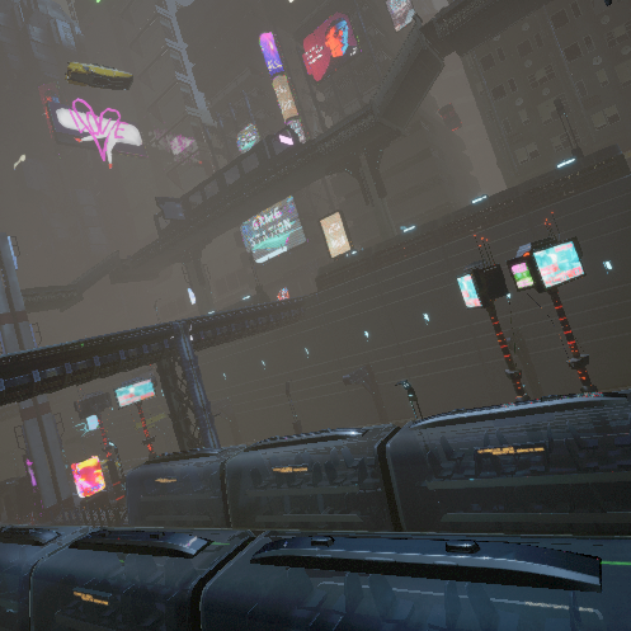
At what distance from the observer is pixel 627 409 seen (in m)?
20.5

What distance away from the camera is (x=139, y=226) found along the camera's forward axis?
75.8 meters

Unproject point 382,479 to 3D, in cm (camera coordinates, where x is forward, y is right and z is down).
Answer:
(1372, 227, 531)

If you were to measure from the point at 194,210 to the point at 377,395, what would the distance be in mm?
27723

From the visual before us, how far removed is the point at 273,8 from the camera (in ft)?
151

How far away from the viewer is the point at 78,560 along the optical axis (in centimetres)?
1474

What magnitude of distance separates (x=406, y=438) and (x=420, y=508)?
2249 mm

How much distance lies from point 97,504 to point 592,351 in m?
39.9

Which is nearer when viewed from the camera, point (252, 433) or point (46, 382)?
point (46, 382)

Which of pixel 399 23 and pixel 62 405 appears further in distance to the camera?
pixel 62 405

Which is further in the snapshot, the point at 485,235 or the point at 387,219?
the point at 387,219

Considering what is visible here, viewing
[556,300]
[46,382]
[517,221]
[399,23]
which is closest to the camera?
[556,300]

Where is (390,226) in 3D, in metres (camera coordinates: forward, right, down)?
(35.06, 6.72, -7.99)

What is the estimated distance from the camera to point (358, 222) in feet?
150

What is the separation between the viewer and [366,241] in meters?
45.5

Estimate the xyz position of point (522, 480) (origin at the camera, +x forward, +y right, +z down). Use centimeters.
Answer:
(1104, 567, 445)

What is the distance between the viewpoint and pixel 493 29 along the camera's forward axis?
27.6m

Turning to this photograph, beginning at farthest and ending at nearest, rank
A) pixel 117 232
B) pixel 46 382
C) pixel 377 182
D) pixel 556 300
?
pixel 117 232, pixel 377 182, pixel 46 382, pixel 556 300

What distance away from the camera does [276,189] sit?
1561 inches

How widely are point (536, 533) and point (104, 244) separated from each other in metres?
86.6

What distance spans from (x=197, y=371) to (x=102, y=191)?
69.6 meters

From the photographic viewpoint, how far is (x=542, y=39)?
31393mm

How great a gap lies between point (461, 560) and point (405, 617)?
248 cm
